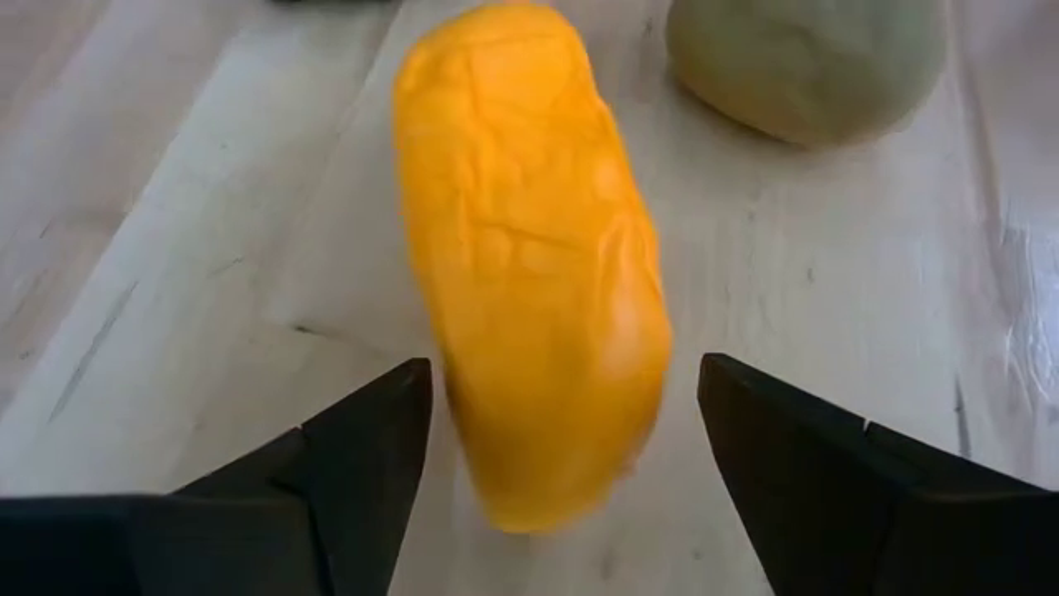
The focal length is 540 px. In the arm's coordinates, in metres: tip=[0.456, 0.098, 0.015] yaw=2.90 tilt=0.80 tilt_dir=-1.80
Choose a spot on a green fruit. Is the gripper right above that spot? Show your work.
Green fruit: pixel (808, 62)
Where the gripper would land: (579, 384)
Error right in the image ≈ 0.058 m
Error up in the image ≈ 0.076 m
Image right, in the arm's axes = (cos(yaw), sin(yaw)) = (cos(2.90), sin(2.90)) = (-0.971, 0.239)
Image up, in the arm's axes = (-sin(yaw), cos(yaw)) = (-0.239, -0.971)
Move = error right × image right + error up × image up = 0.058 × (-0.971, 0.239) + 0.076 × (-0.239, -0.971) = (-0.074, -0.060) m
Target = tip + move = (0.456, 0.098) + (-0.074, -0.060) = (0.382, 0.038) m
Length of the move = √((-0.074)² + (-0.060)²) = 0.095 m
Lined up (within 0.02 m)? 0.095 ≥ 0.02, so no
